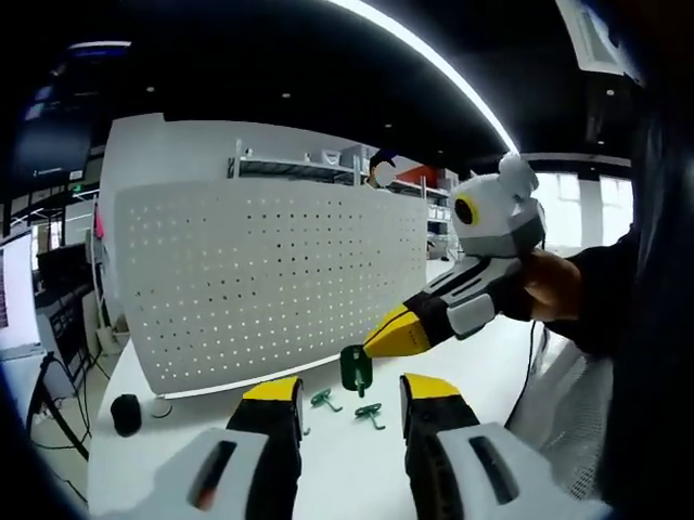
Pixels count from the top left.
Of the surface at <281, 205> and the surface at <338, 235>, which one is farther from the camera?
The surface at <338, 235>
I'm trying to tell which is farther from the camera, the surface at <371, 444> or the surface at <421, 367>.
The surface at <421, 367>
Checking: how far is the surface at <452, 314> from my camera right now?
Roughly 13.4 cm
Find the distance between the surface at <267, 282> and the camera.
Roughly 38.0 cm
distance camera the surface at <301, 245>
Roughly 40.9 cm
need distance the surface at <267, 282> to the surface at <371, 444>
Roughly 30.9 cm
